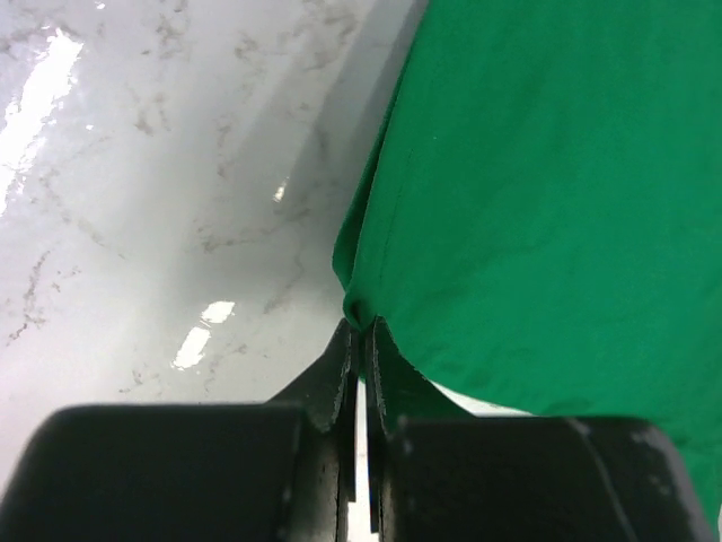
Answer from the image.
* **the spot at pixel x=520, y=479 or the spot at pixel x=60, y=364 in front:** the spot at pixel x=520, y=479
* **the spot at pixel x=643, y=212 or the spot at pixel x=241, y=347 in front:** the spot at pixel x=241, y=347
* **the spot at pixel x=275, y=95 or the spot at pixel x=542, y=36 in front:** the spot at pixel x=275, y=95
* **the spot at pixel x=58, y=29 distance to camera:** 10.4cm
* **Distance (the spot at pixel x=520, y=479, the spot at pixel x=643, y=212):** 22.9cm
* **the spot at pixel x=241, y=347 distance from the spot at pixel x=275, y=95:** 8.7cm
* **Euclidean the spot at pixel x=60, y=364–the spot at pixel x=542, y=36:** 19.5cm
